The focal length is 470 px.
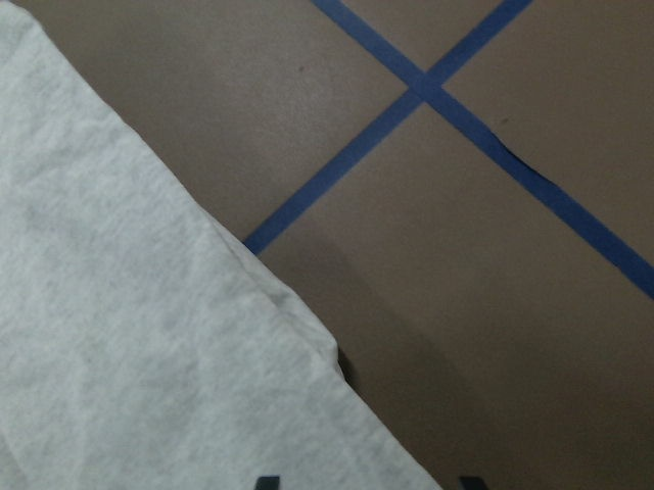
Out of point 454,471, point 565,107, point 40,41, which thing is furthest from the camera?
point 40,41

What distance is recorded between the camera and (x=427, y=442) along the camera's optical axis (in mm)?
185

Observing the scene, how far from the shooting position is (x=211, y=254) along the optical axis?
0.20m

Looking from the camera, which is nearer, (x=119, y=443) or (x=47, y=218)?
(x=119, y=443)

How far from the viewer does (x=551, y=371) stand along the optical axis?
0.18 meters

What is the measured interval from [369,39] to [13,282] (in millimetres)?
199

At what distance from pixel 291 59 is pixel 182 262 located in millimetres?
113

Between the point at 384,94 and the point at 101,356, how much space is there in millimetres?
170

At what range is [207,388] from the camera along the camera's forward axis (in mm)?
185

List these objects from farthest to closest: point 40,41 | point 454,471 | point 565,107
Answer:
point 40,41 > point 565,107 > point 454,471

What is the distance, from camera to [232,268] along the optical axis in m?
0.19

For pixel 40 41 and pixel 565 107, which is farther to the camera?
pixel 40 41

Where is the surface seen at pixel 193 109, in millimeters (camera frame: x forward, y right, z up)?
(236, -67, 67)

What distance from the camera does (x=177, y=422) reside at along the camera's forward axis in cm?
18.5

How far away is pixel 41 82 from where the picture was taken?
0.23 m

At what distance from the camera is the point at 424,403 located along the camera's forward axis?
0.616 feet

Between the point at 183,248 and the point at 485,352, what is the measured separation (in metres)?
0.13

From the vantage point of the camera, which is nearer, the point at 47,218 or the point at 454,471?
the point at 454,471

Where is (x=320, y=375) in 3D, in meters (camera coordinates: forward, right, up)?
(0.177, -0.003, -0.049)

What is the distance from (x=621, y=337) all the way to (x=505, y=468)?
0.07 meters

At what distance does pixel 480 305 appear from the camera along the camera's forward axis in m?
0.19

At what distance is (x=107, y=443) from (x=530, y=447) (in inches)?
6.48

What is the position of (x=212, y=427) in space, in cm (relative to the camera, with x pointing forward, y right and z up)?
(18.2, -4.5, -7.1)
